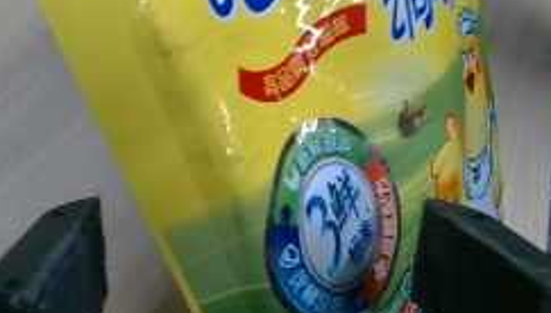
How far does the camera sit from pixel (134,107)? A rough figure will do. 7 cm from the camera.
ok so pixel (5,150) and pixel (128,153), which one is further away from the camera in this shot Pixel (5,150), it's more distant.
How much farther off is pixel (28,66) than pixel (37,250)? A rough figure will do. It's 10 cm farther away.
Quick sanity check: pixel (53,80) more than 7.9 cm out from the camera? yep
